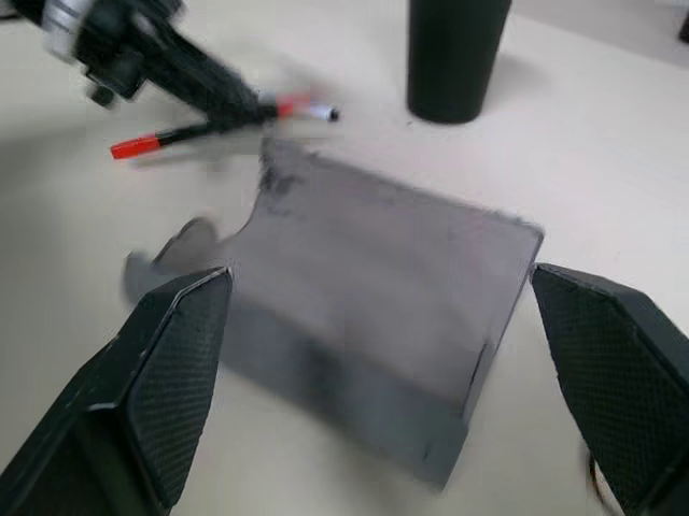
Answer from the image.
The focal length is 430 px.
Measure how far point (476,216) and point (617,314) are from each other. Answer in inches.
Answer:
approx 6.7 inches
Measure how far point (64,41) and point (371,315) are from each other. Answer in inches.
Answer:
approx 8.0 inches
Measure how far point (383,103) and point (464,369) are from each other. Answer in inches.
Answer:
approx 9.2 inches
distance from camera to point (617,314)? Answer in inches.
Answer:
2.8 inches.
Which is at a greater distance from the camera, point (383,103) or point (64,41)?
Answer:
point (383,103)
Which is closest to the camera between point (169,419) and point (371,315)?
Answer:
Looks like point (169,419).
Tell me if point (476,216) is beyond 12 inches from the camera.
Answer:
no
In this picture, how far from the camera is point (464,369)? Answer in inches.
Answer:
6.7 inches or so.
